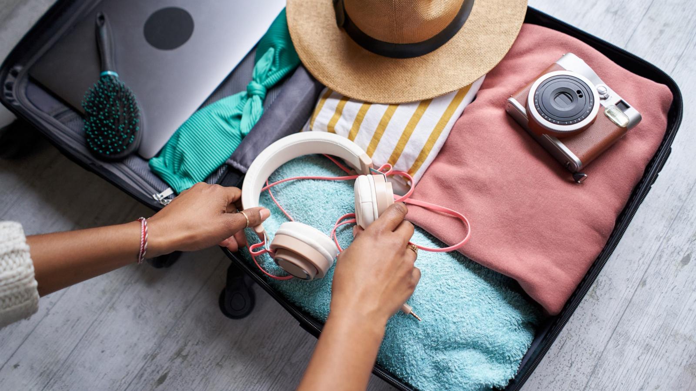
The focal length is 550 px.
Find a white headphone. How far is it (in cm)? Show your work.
Pixel: (300, 236)
Endpoints: (289, 272), (336, 134)
Apparent size = sqrt((336 - 289)^2 + (272 - 134)^2) = 146 px
Physical size: about 17.2 cm
Depth = focal length * physical size / apparent size = 550 * 17.2 / 146 = 64.8 cm
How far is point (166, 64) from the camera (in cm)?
76.6
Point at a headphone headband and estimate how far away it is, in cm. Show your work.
Pixel: (294, 151)
Endpoints: (242, 184), (351, 141)
Apparent size = sqrt((351 - 242)^2 + (184 - 141)^2) = 117 px
Physical size: about 15.0 cm
Depth = focal length * physical size / apparent size = 550 * 15.0 / 117 = 70.5 cm
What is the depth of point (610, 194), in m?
0.677
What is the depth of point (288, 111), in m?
0.746
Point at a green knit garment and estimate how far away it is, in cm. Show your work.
Pixel: (226, 115)
Endpoints: (169, 185), (290, 40)
Apparent size = sqrt((290 - 169)^2 + (185 - 40)^2) = 189 px
Physical size: about 25.9 cm
Depth = focal length * physical size / apparent size = 550 * 25.9 / 189 = 75.4 cm
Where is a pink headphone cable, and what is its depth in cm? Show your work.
Pixel: (351, 215)
Endpoints: (249, 246), (460, 213)
Apparent size = sqrt((460 - 249)^2 + (246 - 213)^2) = 214 px
Physical size: about 27.4 cm
Depth = focal length * physical size / apparent size = 550 * 27.4 / 214 = 70.4 cm
